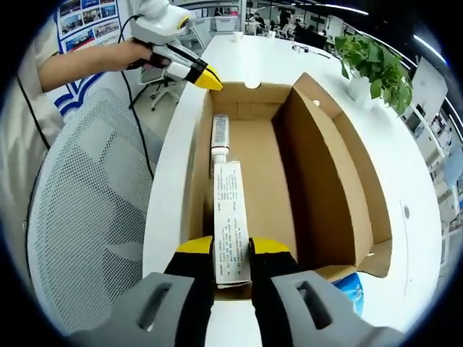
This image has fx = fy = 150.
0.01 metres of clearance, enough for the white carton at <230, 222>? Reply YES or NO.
NO
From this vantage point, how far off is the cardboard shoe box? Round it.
0.18 metres
